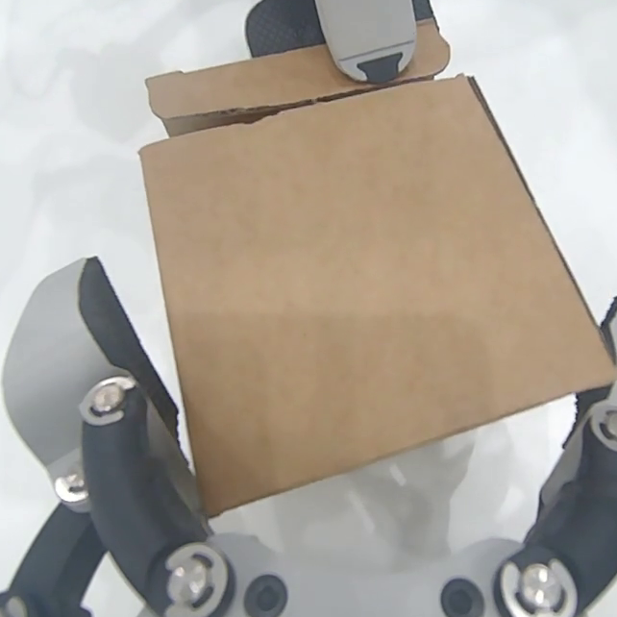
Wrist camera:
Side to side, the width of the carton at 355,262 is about 8.4cm.
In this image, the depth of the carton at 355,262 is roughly 9.8cm.
